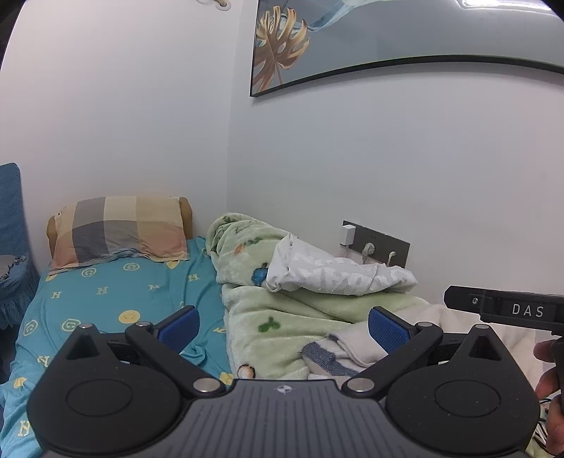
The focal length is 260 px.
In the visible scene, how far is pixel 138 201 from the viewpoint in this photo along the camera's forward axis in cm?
122.0

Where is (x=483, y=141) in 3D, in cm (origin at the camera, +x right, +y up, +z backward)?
(45.6, 24.3, -43.8)

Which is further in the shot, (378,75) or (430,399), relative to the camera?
(378,75)

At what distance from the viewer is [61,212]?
1.03m

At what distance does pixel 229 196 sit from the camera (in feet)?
5.33

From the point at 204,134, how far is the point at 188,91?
11.89 inches

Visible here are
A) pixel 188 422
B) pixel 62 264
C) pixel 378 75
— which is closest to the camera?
pixel 188 422

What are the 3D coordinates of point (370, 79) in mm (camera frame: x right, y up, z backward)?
(264, 515, -659)

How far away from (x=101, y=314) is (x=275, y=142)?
99.0 centimetres

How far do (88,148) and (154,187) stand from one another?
1.599 feet

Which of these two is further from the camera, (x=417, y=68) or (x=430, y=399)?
(x=417, y=68)

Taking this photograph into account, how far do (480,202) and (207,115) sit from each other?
1.51 meters

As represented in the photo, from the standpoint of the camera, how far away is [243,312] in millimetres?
542

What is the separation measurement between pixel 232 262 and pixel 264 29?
3.998ft

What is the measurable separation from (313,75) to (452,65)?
539 millimetres

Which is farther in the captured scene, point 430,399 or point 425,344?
point 425,344

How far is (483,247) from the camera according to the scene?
19.14 inches

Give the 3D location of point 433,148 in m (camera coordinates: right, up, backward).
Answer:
(0.377, 0.249, -0.556)

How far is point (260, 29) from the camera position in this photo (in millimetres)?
1052

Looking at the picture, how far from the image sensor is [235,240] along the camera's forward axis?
2.651 feet

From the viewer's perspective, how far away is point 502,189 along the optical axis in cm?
42.5

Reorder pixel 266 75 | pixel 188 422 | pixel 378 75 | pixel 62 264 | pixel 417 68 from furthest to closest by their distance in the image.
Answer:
1. pixel 266 75
2. pixel 62 264
3. pixel 378 75
4. pixel 417 68
5. pixel 188 422

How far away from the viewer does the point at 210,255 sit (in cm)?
113.0
